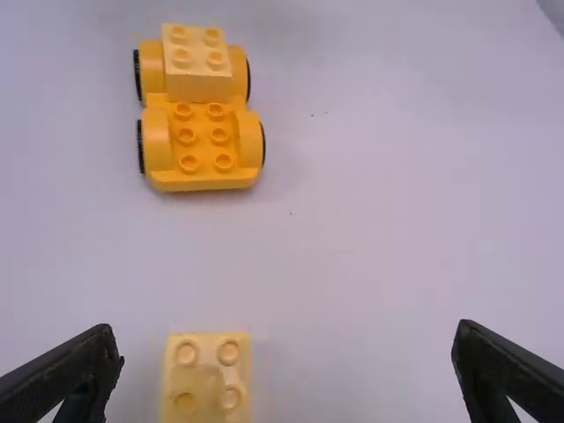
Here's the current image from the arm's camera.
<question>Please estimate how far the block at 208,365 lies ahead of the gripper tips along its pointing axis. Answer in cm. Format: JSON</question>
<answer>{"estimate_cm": 2.0}</answer>
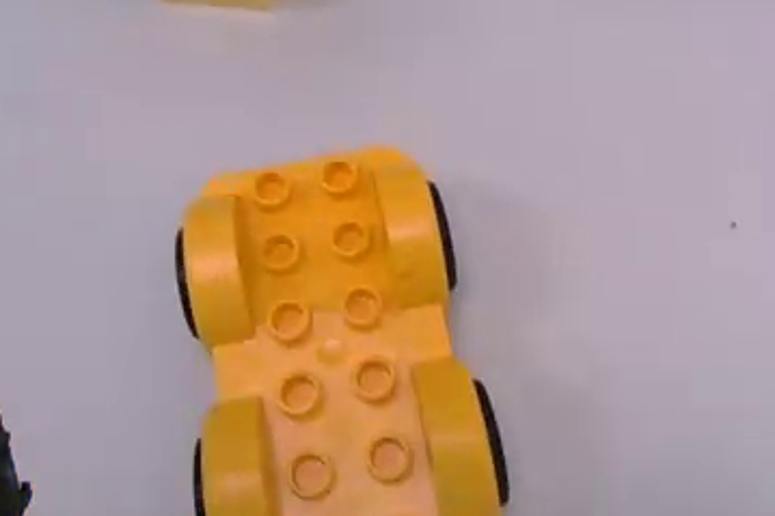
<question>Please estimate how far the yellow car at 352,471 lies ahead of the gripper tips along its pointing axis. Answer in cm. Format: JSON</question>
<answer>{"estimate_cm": 5.0}</answer>
